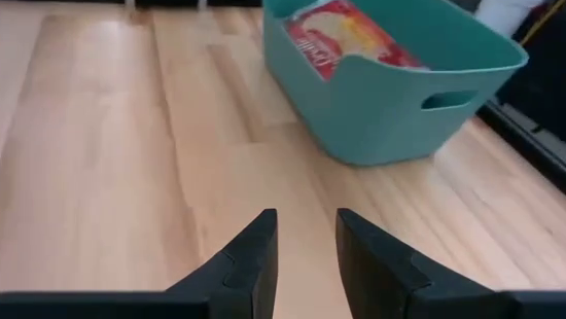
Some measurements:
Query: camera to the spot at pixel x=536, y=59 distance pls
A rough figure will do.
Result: ~1963 mm
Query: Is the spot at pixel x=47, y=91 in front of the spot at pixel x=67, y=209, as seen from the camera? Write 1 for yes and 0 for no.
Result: 0
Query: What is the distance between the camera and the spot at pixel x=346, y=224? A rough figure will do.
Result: ~91 mm
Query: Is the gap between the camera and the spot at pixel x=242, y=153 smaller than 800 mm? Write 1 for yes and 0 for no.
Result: 1
